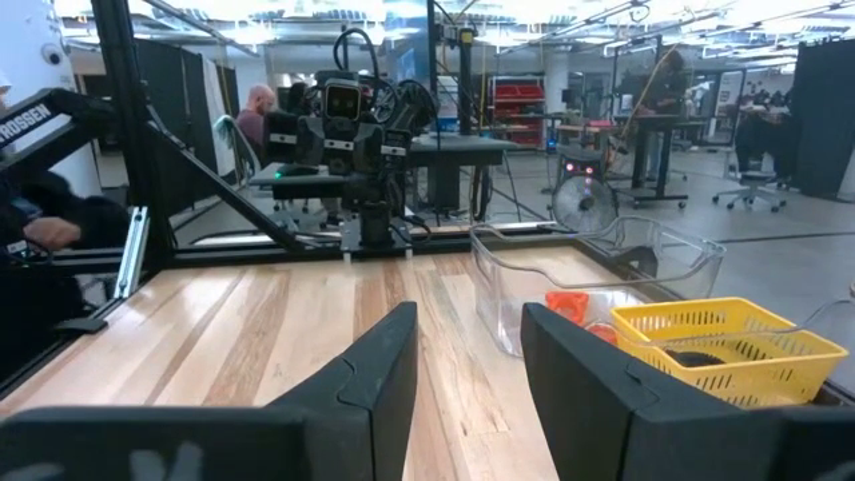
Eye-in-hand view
Exercise: find the lateral displacement from the fingertips to the yellow basket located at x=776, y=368. Answer in a sentence.

The side-to-side move that centers the gripper on the yellow basket is 266 mm right.

how far do the fingers have to go forward to get to the yellow basket
Answer in a sentence.

Looking down the gripper's axis, the fingertips are behind the yellow basket by 191 mm.

From what the wrist cam shows, up or down to be dead-on the yellow basket? Answer in a sentence.

To point straight at the yellow basket, the robot's hand shifts in its camera picture down.

